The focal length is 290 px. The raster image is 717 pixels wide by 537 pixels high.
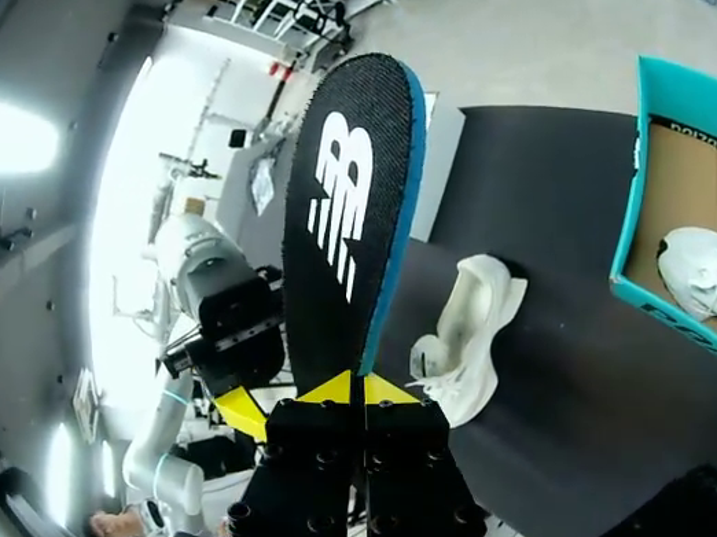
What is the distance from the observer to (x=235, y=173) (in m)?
2.198

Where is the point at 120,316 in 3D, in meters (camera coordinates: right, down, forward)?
(-1.766, 0.354, 1.600)

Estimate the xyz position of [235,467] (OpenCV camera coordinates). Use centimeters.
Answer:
(-113.7, 183.7, 204.7)

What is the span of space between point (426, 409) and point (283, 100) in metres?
4.986

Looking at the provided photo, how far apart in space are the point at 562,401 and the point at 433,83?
2.059 metres

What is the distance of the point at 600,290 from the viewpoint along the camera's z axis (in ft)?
0.996

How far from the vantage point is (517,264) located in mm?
420

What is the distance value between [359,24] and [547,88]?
2916mm

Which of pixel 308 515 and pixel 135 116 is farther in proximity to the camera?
pixel 135 116

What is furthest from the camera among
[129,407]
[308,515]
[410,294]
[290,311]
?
[129,407]

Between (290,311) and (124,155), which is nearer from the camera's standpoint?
(290,311)

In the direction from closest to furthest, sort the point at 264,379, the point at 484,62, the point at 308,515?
the point at 308,515 → the point at 264,379 → the point at 484,62

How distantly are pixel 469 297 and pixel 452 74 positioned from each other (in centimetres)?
183.8

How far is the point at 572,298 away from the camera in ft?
1.111

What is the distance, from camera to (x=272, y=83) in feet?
12.776

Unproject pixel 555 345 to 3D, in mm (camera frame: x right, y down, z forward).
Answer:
(291, 113, 347)

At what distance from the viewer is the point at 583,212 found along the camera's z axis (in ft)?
1.103

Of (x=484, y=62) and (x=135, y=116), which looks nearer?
(x=484, y=62)

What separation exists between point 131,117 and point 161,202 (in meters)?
3.380

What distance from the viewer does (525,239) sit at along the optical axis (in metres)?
0.413

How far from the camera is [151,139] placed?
3.202 m

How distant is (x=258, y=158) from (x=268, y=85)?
3517 millimetres

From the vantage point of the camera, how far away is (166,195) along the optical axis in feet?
4.374
